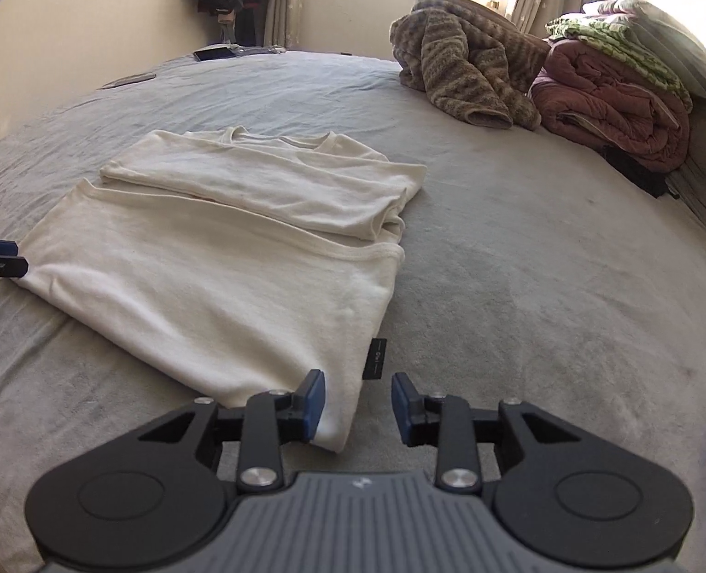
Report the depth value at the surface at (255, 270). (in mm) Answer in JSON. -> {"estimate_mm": 234}
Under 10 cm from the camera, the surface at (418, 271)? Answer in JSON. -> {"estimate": false}
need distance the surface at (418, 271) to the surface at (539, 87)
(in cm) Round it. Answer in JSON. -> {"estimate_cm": 88}
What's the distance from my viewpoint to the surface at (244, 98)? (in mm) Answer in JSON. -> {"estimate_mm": 590}
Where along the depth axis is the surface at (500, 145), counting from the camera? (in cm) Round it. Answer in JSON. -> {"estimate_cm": 52}
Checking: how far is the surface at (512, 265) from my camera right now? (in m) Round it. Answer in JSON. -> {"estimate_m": 0.27}
